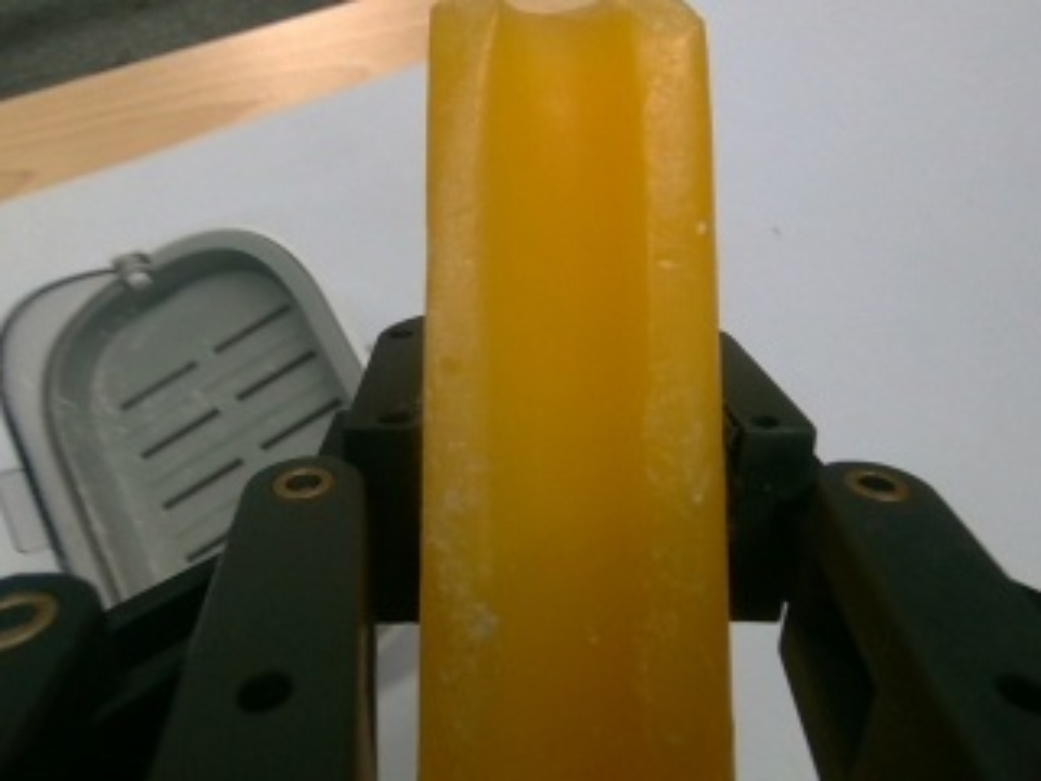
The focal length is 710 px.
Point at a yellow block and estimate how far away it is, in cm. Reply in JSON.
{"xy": [574, 457], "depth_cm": 7.3}
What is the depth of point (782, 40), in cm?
31.7
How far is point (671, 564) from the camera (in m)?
0.07
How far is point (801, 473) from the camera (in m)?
0.08
